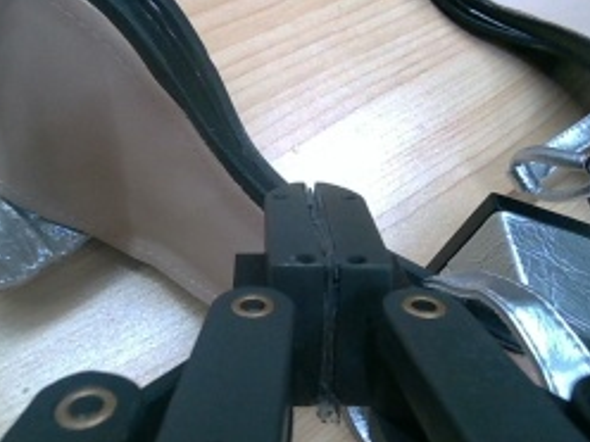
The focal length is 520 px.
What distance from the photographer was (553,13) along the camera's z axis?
0.234 metres

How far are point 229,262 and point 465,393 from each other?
0.277 ft

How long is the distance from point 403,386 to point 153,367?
10.1 centimetres

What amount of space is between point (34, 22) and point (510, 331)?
0.108m

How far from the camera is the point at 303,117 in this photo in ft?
0.673

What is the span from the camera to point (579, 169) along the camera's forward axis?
6.98 inches

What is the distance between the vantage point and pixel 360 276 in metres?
0.086

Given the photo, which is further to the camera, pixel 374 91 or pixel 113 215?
pixel 374 91

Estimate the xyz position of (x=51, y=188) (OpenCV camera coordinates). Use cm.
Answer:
(-6.9, -0.9, 14.3)

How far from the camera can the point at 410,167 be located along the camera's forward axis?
0.204 metres

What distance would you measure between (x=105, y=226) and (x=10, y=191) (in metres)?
0.029

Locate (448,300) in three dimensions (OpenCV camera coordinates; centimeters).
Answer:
(2.3, 1.2, 7.9)

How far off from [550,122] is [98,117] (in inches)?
7.64

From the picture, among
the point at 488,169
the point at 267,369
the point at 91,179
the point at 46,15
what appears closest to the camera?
the point at 267,369

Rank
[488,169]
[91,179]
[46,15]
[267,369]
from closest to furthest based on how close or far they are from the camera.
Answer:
[267,369] → [46,15] → [91,179] → [488,169]

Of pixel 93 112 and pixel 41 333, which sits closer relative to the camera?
pixel 93 112

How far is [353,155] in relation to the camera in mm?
201

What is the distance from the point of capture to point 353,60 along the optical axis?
225mm

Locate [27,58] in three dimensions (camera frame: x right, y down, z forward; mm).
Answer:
(-59, -36, 112)

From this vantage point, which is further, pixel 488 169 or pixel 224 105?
pixel 488 169

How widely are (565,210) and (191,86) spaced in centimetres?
16.4

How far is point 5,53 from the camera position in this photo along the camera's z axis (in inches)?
4.39

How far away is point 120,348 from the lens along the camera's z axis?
15.1 centimetres
